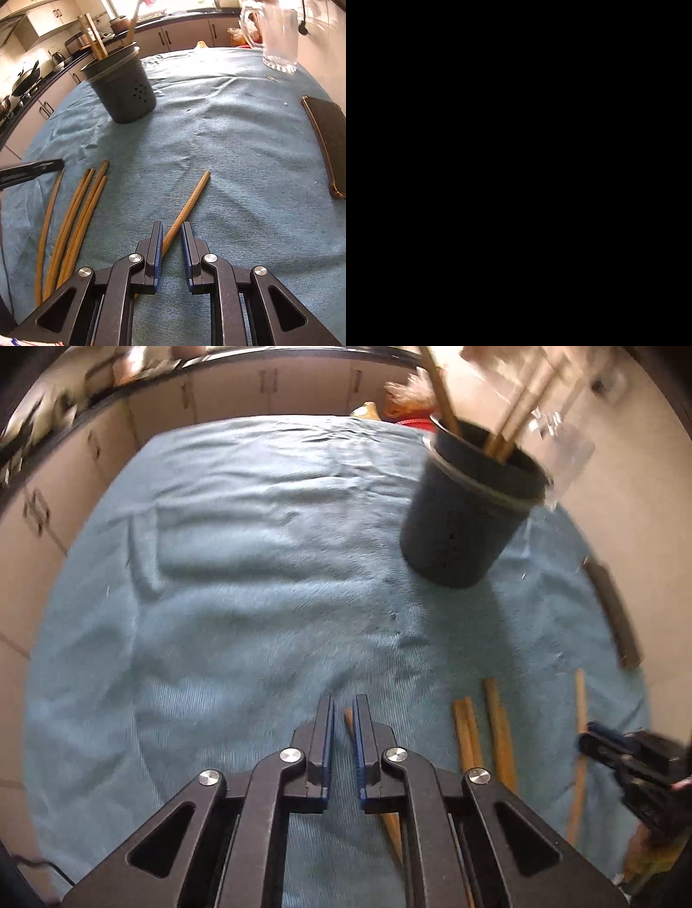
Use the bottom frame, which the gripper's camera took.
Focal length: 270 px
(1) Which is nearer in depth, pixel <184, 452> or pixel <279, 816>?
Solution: pixel <279, 816>
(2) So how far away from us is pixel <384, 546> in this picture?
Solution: approximately 19.0 cm
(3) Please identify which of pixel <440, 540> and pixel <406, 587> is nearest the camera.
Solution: pixel <440, 540>
